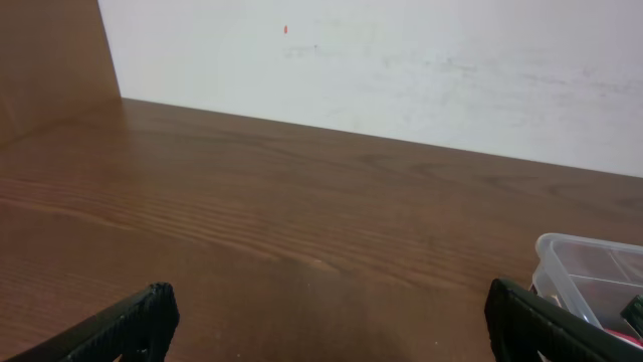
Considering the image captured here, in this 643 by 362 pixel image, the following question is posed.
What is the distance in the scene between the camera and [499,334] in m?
0.088

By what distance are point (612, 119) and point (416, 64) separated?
12.98 inches

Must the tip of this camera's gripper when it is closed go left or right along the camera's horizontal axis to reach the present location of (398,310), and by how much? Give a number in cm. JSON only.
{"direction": "right", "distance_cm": 6.8}

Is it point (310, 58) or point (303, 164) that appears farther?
point (310, 58)

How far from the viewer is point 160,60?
24.87 inches

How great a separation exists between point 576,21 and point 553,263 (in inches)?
17.12

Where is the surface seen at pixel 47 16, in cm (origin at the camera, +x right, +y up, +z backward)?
(-43.8, 26.2, -51.2)

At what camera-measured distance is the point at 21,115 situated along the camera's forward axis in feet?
1.643

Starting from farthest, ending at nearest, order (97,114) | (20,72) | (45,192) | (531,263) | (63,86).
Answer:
(97,114) > (63,86) > (20,72) > (45,192) > (531,263)

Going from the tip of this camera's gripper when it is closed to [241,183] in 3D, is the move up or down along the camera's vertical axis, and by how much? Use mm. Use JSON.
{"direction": "up", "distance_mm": 31}

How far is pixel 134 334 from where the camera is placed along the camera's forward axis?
7.6 cm

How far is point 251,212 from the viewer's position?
393 millimetres

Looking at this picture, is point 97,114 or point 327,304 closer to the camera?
point 327,304

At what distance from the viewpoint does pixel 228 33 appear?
58.1 centimetres

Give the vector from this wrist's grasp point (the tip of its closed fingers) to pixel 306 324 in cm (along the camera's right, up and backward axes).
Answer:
(-1.3, -8.5, -17.7)

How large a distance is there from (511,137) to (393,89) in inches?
8.89

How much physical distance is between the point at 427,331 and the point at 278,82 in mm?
487

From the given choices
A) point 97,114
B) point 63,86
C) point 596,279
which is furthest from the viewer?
point 97,114

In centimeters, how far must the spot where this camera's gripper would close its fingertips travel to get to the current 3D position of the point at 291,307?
20.6

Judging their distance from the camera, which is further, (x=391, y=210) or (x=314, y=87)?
(x=314, y=87)

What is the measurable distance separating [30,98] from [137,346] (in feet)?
2.050

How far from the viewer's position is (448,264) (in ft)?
1.133

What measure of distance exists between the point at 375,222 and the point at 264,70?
0.369 metres

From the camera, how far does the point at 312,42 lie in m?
0.561

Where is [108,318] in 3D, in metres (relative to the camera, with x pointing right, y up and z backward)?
(-0.047, -0.029, -0.070)

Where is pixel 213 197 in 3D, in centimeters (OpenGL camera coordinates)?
(-14.0, -2.0, -41.2)

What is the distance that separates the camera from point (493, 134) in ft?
1.893
